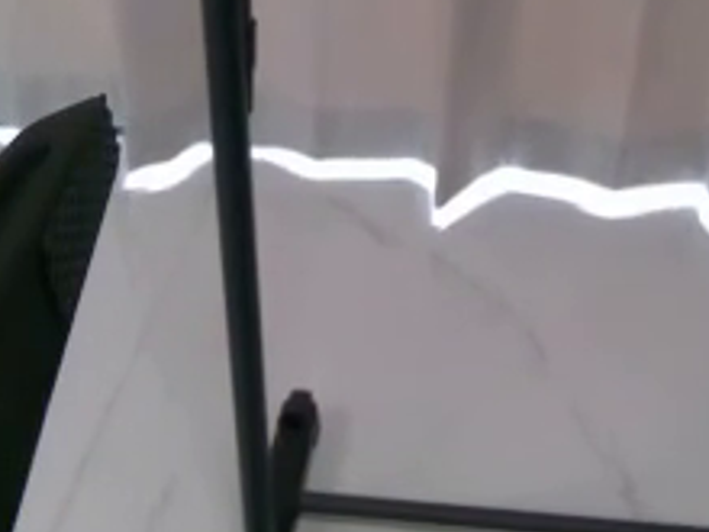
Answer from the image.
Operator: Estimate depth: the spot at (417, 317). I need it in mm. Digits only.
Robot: 1234
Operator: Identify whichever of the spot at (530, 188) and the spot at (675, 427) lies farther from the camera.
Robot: spot at (530, 188)
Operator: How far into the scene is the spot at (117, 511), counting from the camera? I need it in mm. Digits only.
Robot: 1014
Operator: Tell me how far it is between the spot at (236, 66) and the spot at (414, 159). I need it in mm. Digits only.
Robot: 847
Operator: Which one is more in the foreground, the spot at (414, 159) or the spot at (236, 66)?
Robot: spot at (236, 66)
